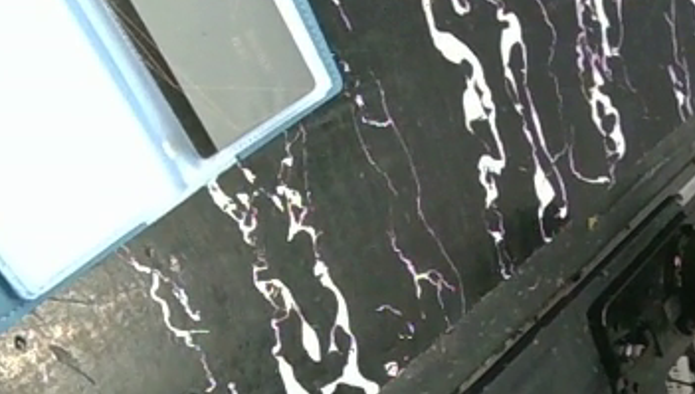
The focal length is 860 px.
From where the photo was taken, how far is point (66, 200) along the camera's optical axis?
253 millimetres

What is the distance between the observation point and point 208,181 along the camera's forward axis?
11.64 inches

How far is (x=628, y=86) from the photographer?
49.0cm

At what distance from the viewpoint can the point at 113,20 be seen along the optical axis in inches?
10.61

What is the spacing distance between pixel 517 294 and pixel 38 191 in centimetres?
23.1

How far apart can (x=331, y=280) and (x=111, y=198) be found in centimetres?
9.4

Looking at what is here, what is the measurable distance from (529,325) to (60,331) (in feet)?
0.76

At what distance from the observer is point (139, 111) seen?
0.27 meters

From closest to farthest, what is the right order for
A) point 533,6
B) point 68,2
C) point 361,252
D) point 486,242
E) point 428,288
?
point 68,2 < point 361,252 < point 428,288 < point 486,242 < point 533,6

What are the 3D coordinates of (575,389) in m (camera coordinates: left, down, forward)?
(-0.118, 0.099, 0.426)

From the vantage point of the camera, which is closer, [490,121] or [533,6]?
[490,121]

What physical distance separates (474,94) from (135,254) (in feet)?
0.60

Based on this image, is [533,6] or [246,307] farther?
[533,6]

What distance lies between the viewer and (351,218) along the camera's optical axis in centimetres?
33.5

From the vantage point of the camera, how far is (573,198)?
1.445 ft

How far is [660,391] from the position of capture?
47.3 cm

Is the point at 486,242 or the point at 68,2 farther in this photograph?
the point at 486,242

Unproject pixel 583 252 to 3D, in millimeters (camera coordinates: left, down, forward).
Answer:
(-125, 29, 444)

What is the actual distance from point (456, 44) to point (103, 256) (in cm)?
19.4

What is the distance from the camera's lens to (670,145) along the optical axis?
518 mm

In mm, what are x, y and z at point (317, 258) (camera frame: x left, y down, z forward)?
(10, 23, 322)

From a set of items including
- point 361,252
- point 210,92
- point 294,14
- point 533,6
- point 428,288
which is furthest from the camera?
point 533,6

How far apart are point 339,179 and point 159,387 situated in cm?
10.5
